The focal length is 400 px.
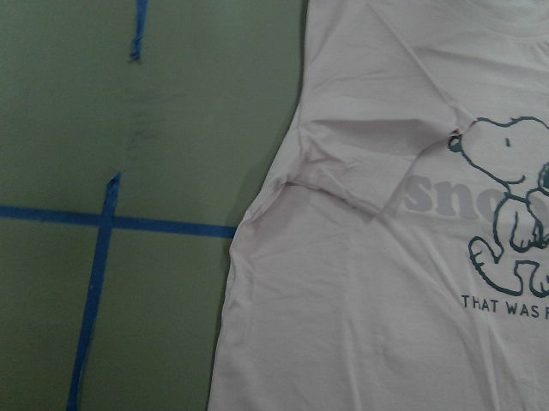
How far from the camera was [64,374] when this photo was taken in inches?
11.32

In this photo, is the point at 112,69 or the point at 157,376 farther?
the point at 112,69

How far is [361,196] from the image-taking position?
0.344 m

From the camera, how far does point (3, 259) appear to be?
30.0 centimetres

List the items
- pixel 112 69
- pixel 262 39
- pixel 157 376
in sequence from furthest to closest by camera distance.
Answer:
1. pixel 262 39
2. pixel 112 69
3. pixel 157 376

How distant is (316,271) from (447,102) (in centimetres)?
20.6

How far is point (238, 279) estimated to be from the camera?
1.026 ft

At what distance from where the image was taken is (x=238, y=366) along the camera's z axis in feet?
0.983

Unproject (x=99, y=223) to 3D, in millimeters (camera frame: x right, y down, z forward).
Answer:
(-138, 13, 314)

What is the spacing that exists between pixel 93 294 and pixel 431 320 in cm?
26.9

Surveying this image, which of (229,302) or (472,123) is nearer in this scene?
(229,302)

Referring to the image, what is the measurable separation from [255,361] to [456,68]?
32.8 cm

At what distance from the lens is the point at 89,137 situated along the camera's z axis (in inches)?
12.97

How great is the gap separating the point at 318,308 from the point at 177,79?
0.756 ft

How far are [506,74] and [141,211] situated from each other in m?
0.368

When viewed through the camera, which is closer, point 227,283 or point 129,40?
point 227,283

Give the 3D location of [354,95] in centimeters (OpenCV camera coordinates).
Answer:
(7.3, -10.4, 36.7)

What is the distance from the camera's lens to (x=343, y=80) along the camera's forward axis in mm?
369

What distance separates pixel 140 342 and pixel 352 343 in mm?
163

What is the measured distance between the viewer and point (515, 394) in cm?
32.1

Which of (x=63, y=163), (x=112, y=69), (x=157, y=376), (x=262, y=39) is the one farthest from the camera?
(x=262, y=39)

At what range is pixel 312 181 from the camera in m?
0.342

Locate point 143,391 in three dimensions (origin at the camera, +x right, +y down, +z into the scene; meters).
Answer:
(-0.096, 0.135, 0.291)
